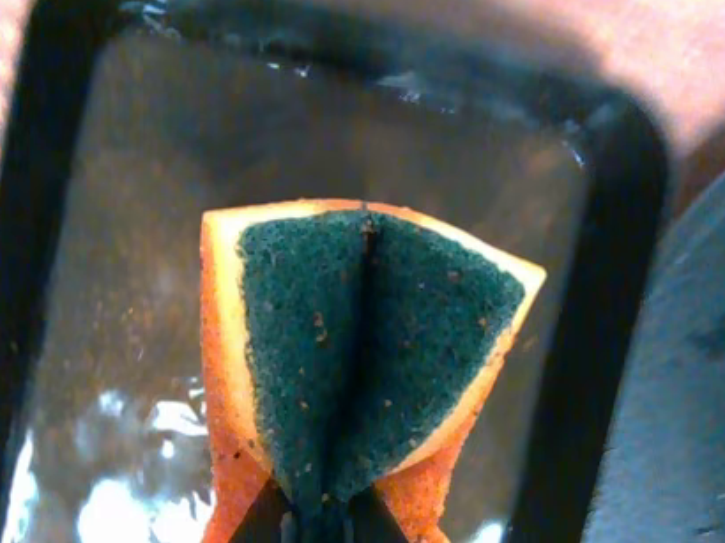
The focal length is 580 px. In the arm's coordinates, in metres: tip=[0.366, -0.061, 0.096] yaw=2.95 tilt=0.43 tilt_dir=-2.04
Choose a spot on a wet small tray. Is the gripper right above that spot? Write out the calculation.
Wet small tray: at (13, 335)
Going straight down, the gripper lands at: (311, 503)
Error right in the image ≈ -0.080 m
Error up in the image ≈ 0.019 m
Image right, in the arm's axes = (cos(yaw), sin(yaw)) = (cos(2.95), sin(2.95)) = (-0.982, 0.190)
Image up, in the arm's axes = (-sin(yaw), cos(yaw)) = (-0.190, -0.982)
Move = error right × image right + error up × image up = -0.080 × (-0.982, 0.190) + 0.019 × (-0.190, -0.982) = (0.075, -0.034) m
Target = tip + move = (0.366, -0.061) + (0.075, -0.034) = (0.441, -0.095) m
Distance to move = √(0.075² + (-0.034)²) = 0.082 m
Lined up (within 0.02 m)? 0.082 ≥ 0.02, so no
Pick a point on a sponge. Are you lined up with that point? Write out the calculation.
Sponge: at (356, 351)
Going straight down, the gripper lands at: (311, 503)
Error right in the image ≈ 0.005 m
Error up in the image ≈ 0.026 m
Image right, in the arm's axes = (cos(yaw), sin(yaw)) = (cos(2.95), sin(2.95)) = (-0.982, 0.190)
Image up, in the arm's axes = (-sin(yaw), cos(yaw)) = (-0.190, -0.982)
Move = error right × image right + error up × image up = 0.005 × (-0.982, 0.190) + 0.026 × (-0.190, -0.982) = (-0.010, -0.025) m
Target = tip + move = (0.366, -0.061) + (-0.010, -0.025) = (0.356, -0.086) m
Distance to move = √((-0.010)² + (-0.025)²) = 0.027 m
Lined up (within 0.02 m)? 0.027 ≥ 0.02, so no
